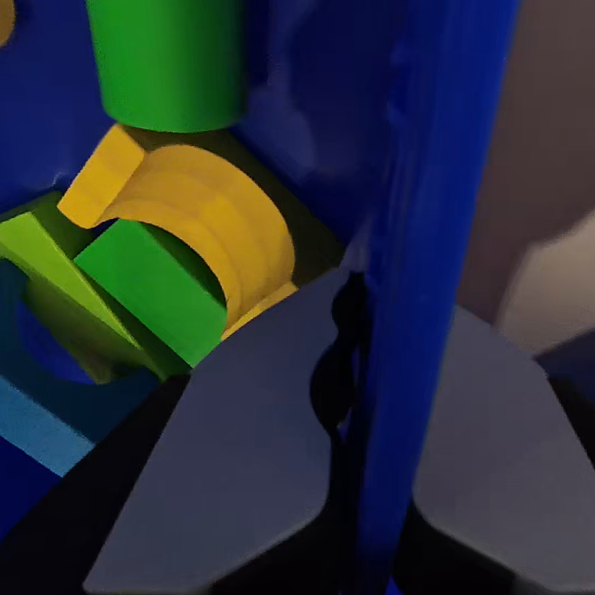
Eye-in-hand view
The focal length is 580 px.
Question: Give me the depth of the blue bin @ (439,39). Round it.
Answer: ~2 inches

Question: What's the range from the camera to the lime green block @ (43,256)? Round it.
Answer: ~7 inches

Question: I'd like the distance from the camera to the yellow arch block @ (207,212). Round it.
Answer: ~6 inches

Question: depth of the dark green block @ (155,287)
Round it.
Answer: ~7 inches

